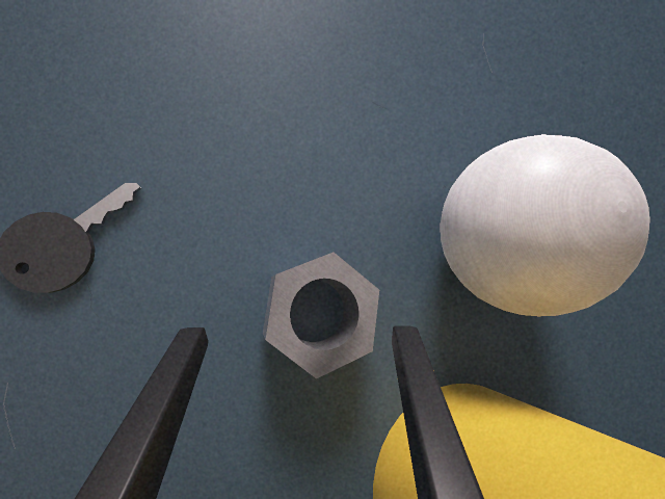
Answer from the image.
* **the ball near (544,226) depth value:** 10.4 centimeters
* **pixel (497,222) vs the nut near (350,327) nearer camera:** pixel (497,222)
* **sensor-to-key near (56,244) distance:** 12.2 centimeters
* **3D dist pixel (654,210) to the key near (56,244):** 28.5 centimeters
